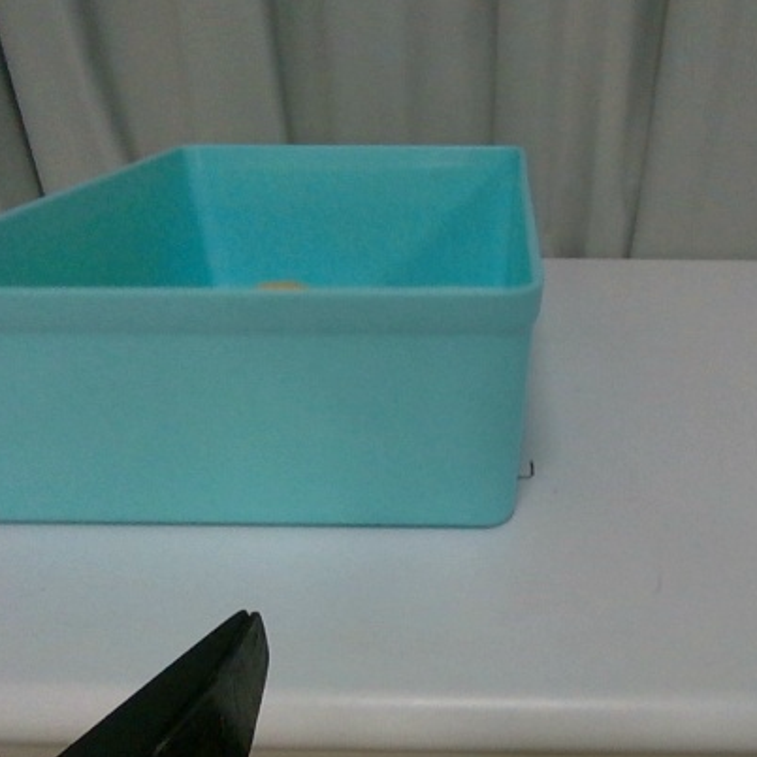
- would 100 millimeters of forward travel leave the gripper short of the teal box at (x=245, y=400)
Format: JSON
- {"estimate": true}
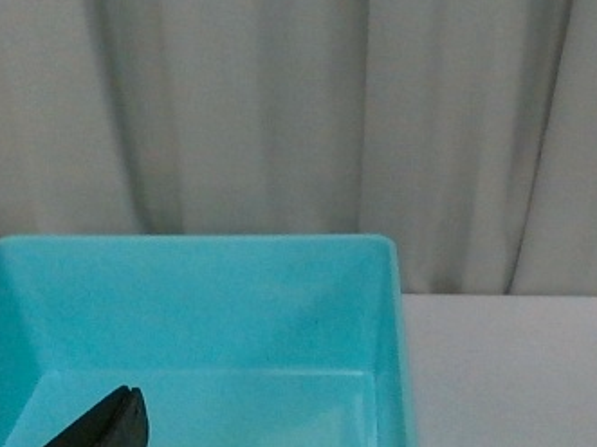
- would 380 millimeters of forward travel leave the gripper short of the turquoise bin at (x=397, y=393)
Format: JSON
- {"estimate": false}
